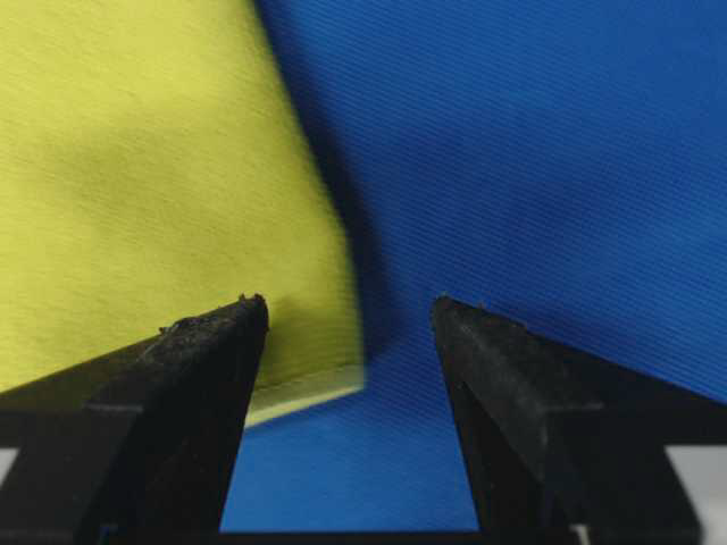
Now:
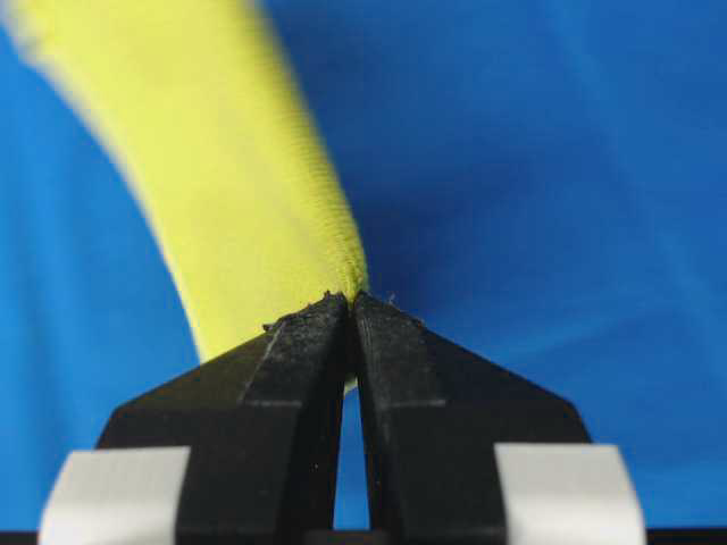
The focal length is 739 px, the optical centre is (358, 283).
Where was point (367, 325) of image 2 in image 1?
on the gripper
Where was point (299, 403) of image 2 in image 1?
on the gripper
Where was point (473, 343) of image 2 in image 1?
[588, 236]
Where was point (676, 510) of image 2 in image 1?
out of view
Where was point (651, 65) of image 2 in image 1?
out of view
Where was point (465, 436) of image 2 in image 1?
on the gripper
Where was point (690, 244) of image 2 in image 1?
out of view
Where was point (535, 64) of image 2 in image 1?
out of view
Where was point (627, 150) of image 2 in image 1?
out of view
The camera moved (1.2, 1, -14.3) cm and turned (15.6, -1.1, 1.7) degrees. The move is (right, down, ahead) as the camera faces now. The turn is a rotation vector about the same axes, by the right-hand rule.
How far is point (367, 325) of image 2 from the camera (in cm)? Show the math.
Match in image 1: it moves with the camera, so can't triangulate
Estimated depth ≈ 12.7 cm
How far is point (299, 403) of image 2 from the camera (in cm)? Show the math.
Match in image 1: it moves with the camera, so can't triangulate
Estimated depth ≈ 8.8 cm
